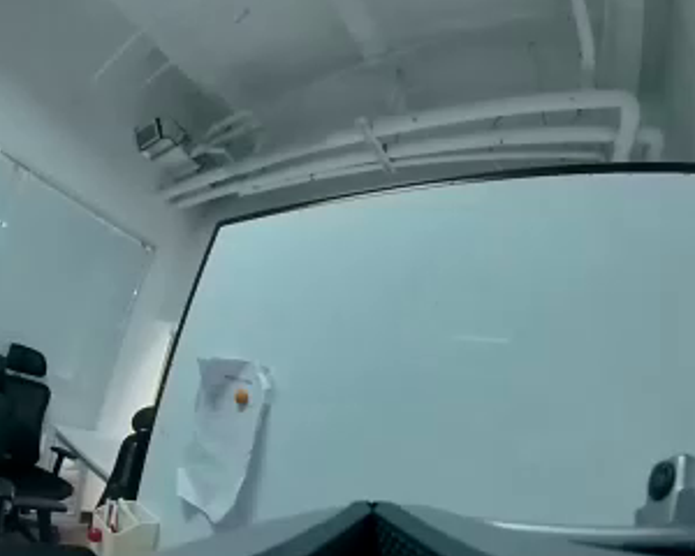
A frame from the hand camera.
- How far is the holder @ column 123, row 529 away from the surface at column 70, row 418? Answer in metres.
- 2.229 metres
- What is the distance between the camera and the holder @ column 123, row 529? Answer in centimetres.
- 54.8 centimetres
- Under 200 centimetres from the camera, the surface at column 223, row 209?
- no
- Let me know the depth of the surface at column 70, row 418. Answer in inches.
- 81.3 inches
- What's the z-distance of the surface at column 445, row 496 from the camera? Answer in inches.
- 14.4 inches
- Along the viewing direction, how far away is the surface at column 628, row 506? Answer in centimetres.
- 26.3 centimetres
